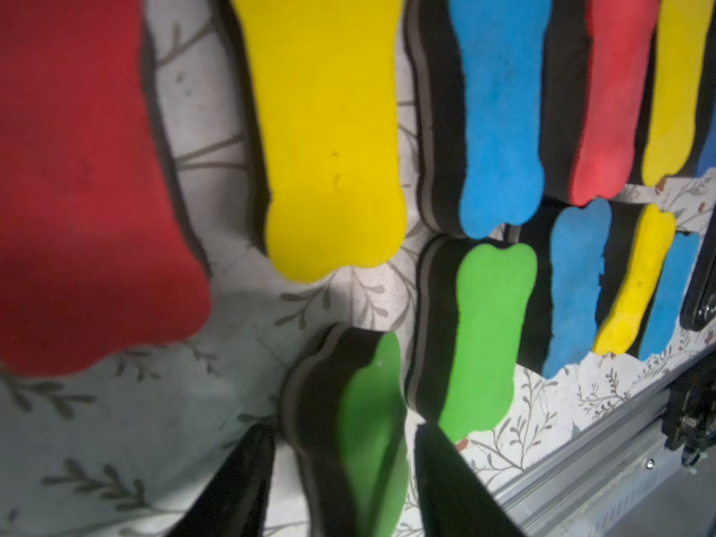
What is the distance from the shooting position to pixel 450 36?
77 mm

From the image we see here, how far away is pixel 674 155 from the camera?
0.465 feet

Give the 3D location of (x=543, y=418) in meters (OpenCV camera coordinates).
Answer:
(0.108, 0.083, 0.184)

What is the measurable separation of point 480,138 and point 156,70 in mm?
82

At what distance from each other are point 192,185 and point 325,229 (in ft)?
0.115

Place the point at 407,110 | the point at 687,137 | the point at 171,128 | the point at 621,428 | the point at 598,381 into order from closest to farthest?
the point at 171,128 < the point at 407,110 < the point at 687,137 < the point at 598,381 < the point at 621,428

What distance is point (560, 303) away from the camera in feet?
0.419

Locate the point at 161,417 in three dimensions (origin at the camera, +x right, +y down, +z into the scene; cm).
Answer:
(-5.5, 3.9, 8.1)

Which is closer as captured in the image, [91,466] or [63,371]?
[63,371]

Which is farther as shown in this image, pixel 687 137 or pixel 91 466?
pixel 687 137

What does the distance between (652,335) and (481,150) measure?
0.175 metres

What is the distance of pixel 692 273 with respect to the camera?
0.232 metres

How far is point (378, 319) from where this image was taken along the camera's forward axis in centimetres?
11.0

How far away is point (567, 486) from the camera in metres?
0.224

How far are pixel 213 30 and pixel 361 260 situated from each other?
0.061 meters

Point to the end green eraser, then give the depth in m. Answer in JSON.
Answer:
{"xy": [371, 394], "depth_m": 0.084}

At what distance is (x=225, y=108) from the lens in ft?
0.234

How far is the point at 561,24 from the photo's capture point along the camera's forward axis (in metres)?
0.104
